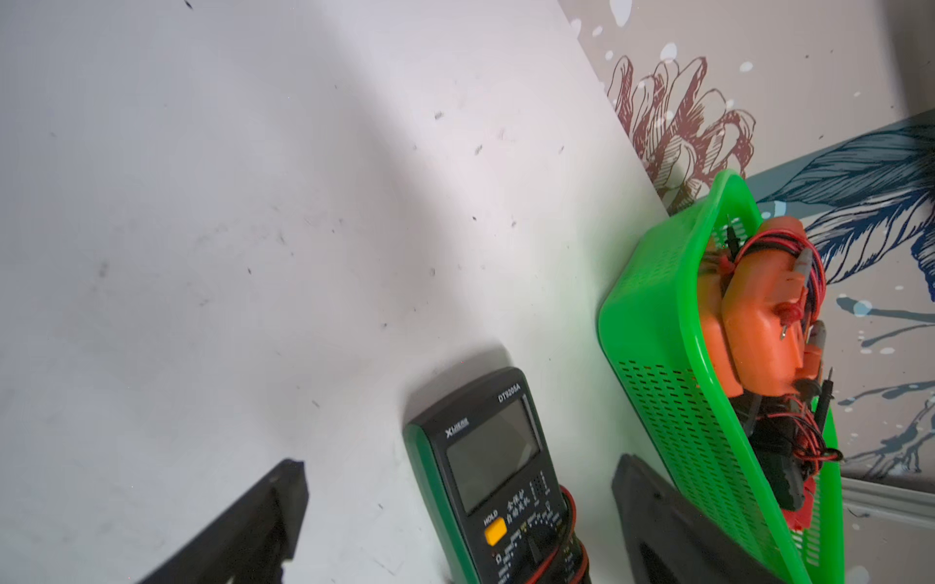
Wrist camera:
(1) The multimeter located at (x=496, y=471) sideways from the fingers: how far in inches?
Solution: 0.8 to the right
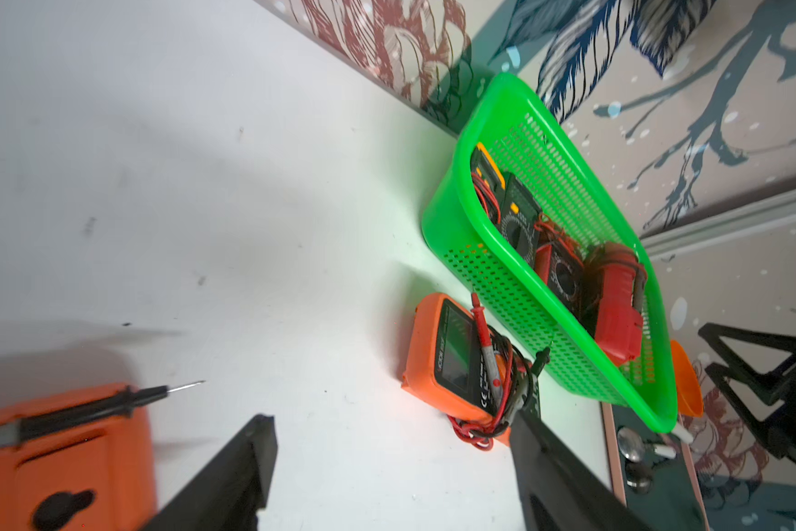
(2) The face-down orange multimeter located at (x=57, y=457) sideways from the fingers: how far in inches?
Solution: 5.1 to the left
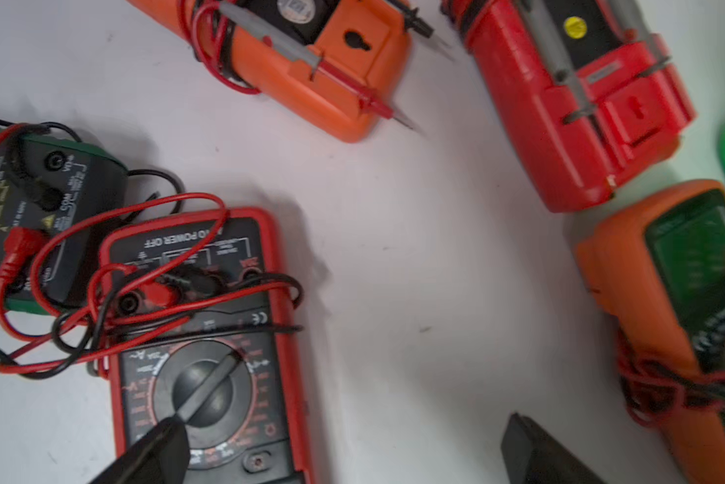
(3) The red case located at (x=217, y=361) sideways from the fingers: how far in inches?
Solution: 2.3 to the left
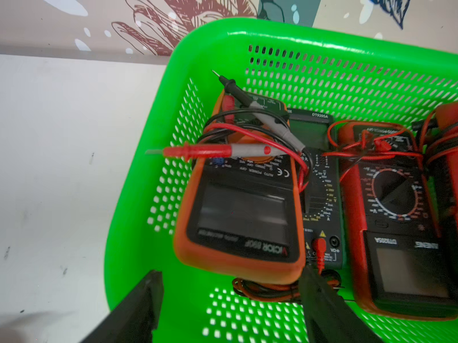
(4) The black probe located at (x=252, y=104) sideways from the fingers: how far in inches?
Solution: 0.7 to the right
